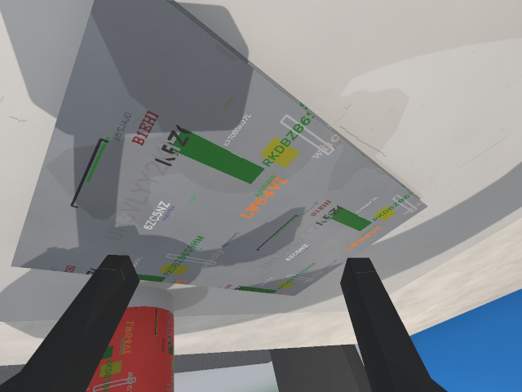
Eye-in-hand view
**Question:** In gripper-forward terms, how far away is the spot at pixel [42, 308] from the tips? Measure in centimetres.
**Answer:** 3.0 centimetres

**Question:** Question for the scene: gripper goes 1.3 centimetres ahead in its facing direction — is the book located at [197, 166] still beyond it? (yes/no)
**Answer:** Yes

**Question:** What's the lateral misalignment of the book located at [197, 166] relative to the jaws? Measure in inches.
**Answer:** Left by 0.7 inches

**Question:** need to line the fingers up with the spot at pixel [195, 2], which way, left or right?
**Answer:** Left

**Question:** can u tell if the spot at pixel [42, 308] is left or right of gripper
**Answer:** Left

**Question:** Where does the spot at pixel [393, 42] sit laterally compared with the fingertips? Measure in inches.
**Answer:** Right by 2.4 inches

